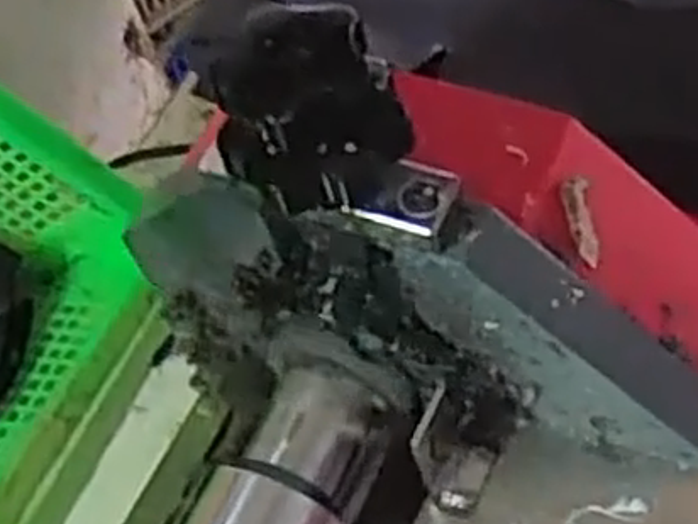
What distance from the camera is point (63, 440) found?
58.8 centimetres

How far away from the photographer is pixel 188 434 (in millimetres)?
434

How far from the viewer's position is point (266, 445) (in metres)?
0.337

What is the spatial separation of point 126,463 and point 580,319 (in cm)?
34.5

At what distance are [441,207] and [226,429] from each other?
16.4 centimetres

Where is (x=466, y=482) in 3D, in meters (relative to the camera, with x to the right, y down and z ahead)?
(0.037, 0.068, 0.352)

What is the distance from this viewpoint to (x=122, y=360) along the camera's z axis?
1.961 ft

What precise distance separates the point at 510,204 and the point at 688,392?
0.079 m

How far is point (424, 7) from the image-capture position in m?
0.434

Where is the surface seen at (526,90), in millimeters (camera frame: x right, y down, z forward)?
(64, -62, 409)

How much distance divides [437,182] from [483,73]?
12.1 cm

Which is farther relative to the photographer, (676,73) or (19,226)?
(19,226)

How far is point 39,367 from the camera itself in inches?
24.25

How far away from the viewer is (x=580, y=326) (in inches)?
12.41

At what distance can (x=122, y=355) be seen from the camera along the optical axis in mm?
597

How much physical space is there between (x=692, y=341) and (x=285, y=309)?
127 mm

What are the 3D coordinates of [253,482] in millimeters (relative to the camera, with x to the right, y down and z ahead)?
(-25, 60, 321)

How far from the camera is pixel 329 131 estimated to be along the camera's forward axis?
0.924 feet

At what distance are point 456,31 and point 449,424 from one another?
0.152m
